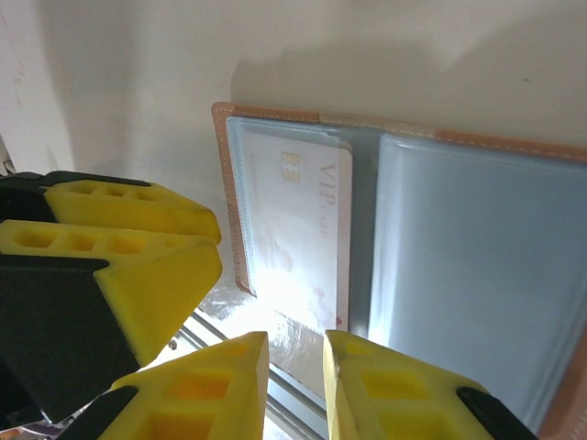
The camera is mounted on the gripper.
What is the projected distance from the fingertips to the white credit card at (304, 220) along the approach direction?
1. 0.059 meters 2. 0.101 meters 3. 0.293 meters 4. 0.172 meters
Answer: 1
